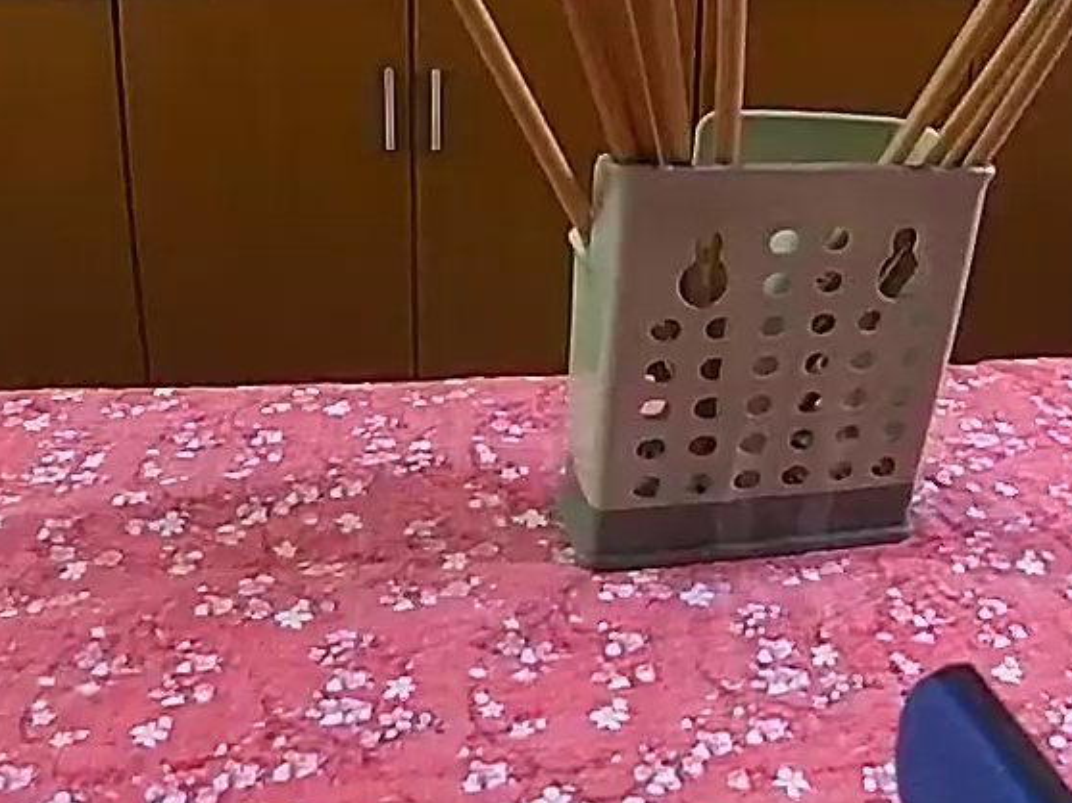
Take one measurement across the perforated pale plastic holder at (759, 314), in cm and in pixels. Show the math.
Real size ≈ 15.3 cm
Edge pixels: (760, 554), (788, 112)
Apparent size = sqrt((788 - 760)^2 + (554 - 112)^2) = 443 px
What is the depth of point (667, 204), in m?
0.333
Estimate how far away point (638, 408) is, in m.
0.367
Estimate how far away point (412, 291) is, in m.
1.581
